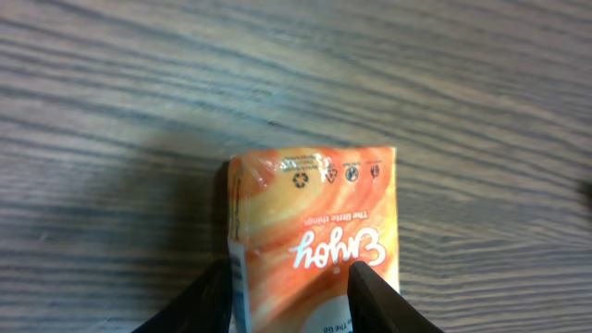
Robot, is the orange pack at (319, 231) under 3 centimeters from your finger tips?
yes
